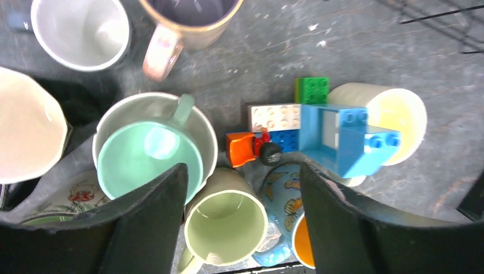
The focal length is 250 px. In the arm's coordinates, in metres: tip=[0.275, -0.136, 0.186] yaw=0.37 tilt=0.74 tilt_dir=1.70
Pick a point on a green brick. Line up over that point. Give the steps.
Green brick: at (311, 87)
Spot straight below the gripper: (214, 130)
Gap right in the picture ≈ 0.113 m
Gap up in the picture ≈ 0.054 m
Picture right, in the arm's axes = (cos(yaw), sin(yaw)) = (cos(0.37), sin(0.37)) = (0.932, 0.362)
Picture up, in the arm's axes = (-sin(yaw), cos(yaw)) = (-0.362, 0.932)
Move = gap right × picture right + gap up × picture up = 0.113 × (0.932, 0.362) + 0.054 × (-0.362, 0.932) = (0.086, 0.091) m
Target = tip + move = (0.275, -0.136) + (0.086, 0.091) = (0.361, -0.045) m
Distance to move = √(0.086² + 0.091²) = 0.125 m
Lined up already (within 0.02 m)? 0.125 ≥ 0.02, so no
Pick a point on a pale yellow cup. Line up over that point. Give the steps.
Pale yellow cup: at (397, 112)
Spot straight below the gripper: (214, 130)
Gap right in the picture ≈ 0.228 m
Gap up in the picture ≈ 0.022 m
Picture right, in the arm's axes = (cos(yaw), sin(yaw)) = (cos(0.37), sin(0.37)) = (0.932, 0.362)
Picture up, in the arm's axes = (-sin(yaw), cos(yaw)) = (-0.362, 0.932)
Move = gap right × picture right + gap up × picture up = 0.228 × (0.932, 0.362) + 0.022 × (-0.362, 0.932) = (0.205, 0.103) m
Target = tip + move = (0.275, -0.136) + (0.205, 0.103) = (0.480, -0.033) m
Distance to move = √(0.205² + 0.103²) = 0.229 m
Lined up already (within 0.02 m)? 0.229 ≥ 0.02, so no
